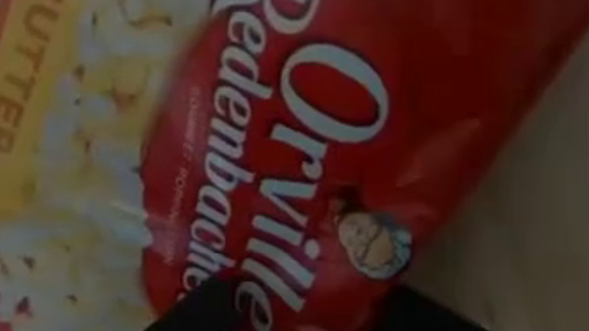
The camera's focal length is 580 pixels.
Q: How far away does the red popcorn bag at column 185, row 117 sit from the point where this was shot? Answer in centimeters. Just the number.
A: 9.4
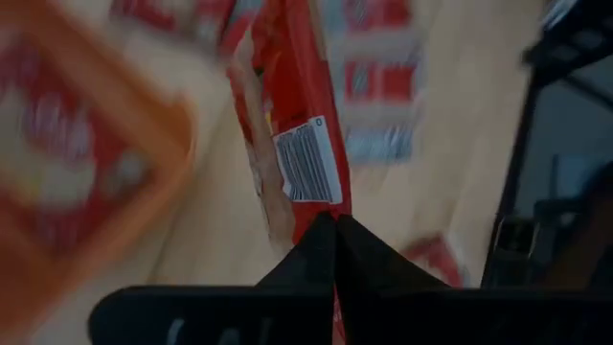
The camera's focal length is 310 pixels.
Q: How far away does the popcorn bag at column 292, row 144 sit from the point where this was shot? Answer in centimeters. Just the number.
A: 12.2
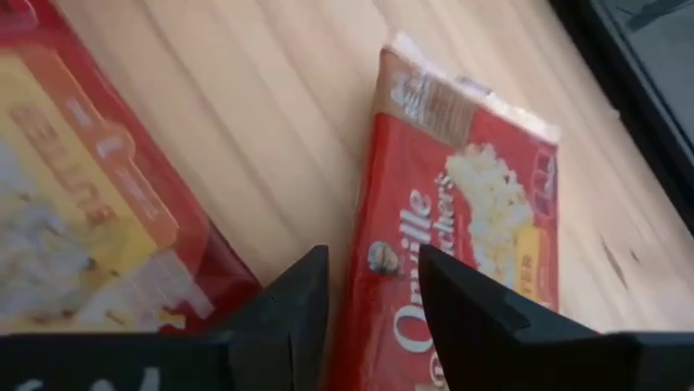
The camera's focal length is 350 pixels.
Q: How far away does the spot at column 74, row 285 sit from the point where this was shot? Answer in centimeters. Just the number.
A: 8.5
